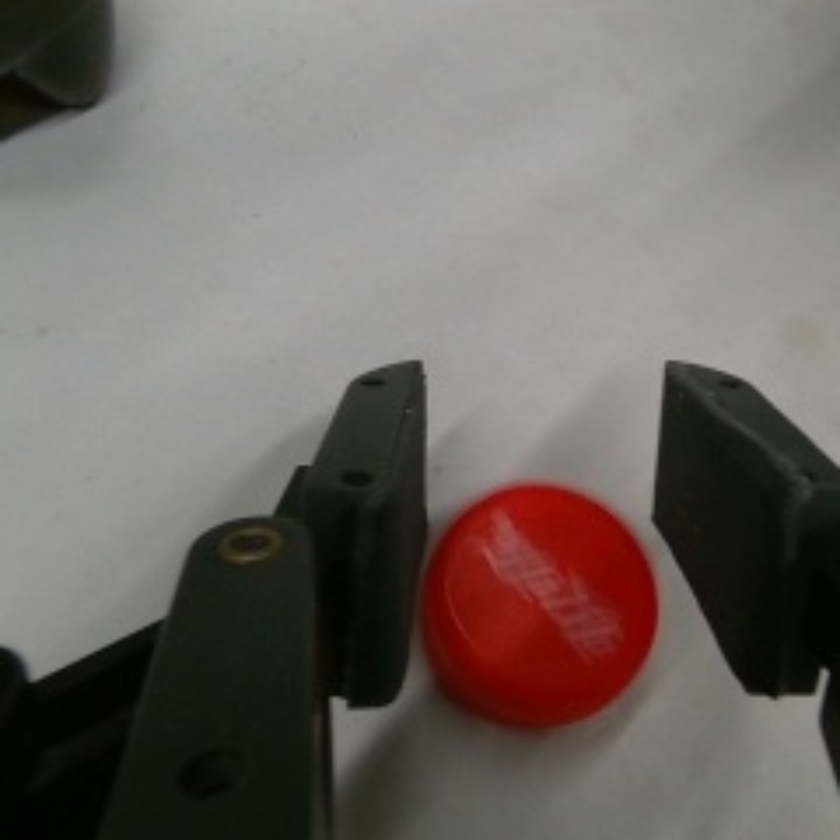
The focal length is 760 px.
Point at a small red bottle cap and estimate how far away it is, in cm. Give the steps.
Location: (540, 607)
Opposite edges: (540, 484), (540, 726)
Apparent size = 726 - 484 = 242 px
Physical size ≈ 2.6 cm
Distance = focal length · physical size / apparent size = 760 · 2.6 / 242 = 8.2 cm
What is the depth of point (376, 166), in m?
0.135
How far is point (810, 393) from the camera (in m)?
0.130
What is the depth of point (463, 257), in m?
0.130
